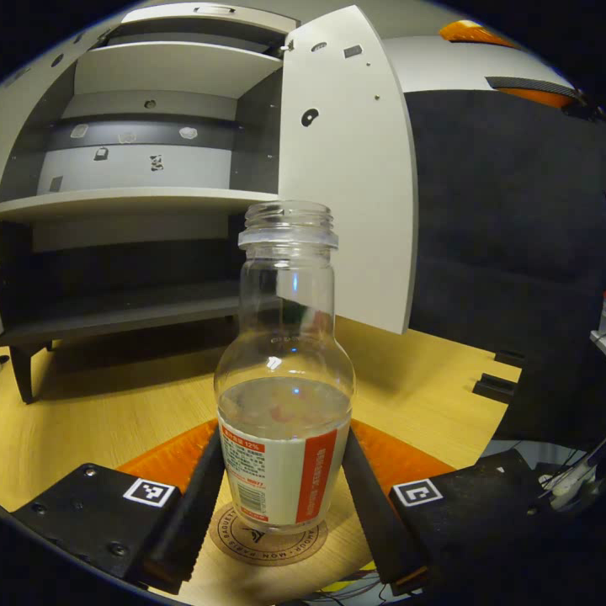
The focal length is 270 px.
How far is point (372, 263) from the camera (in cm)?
29.3
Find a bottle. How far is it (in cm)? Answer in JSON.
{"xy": [283, 375], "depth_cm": 9.5}
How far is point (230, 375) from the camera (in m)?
0.101
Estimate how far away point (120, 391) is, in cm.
33.1
